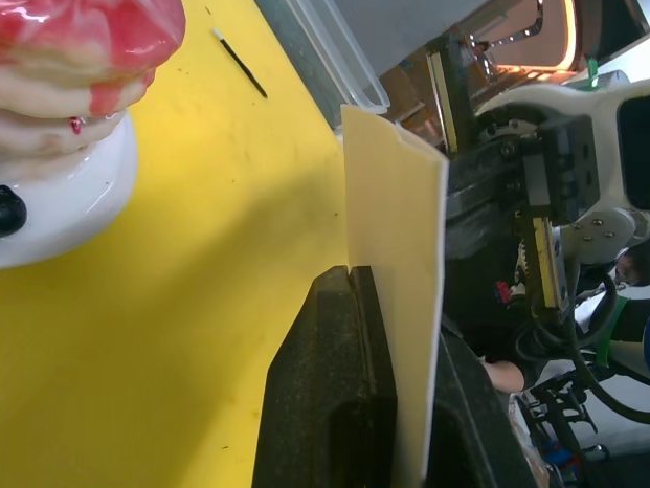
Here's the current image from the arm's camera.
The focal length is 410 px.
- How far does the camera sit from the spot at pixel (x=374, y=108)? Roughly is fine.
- around 0.49 metres
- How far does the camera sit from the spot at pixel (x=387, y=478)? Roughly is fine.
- around 0.06 metres
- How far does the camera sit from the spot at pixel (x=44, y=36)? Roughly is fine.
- around 0.08 metres
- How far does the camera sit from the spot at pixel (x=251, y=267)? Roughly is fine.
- around 0.20 metres
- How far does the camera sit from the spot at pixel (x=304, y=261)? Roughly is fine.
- around 0.25 metres
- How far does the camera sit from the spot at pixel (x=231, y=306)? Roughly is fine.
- around 0.18 metres
